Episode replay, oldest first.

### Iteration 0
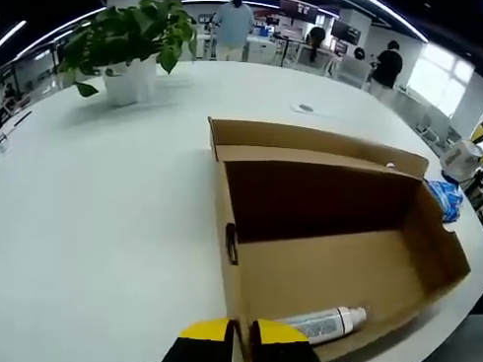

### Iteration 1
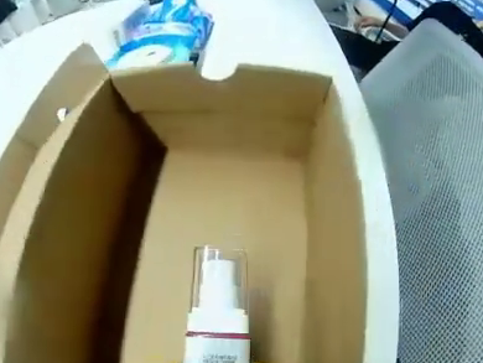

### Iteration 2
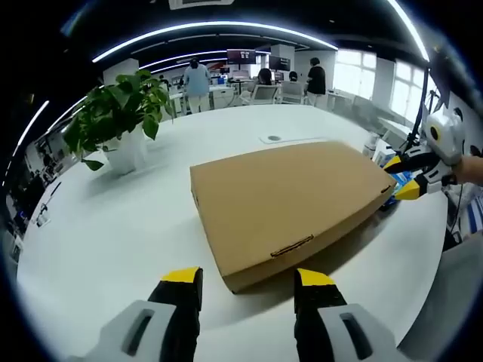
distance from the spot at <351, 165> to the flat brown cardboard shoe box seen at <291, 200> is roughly 0.14 m
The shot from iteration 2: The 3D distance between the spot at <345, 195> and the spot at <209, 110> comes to 2.88 m.
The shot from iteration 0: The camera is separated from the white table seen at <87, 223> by 0.21 m.
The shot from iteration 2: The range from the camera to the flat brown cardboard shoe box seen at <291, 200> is 0.14 m.
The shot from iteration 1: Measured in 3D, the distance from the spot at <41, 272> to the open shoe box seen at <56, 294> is 0.02 m.
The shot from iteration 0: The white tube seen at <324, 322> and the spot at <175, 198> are 0.22 m apart.
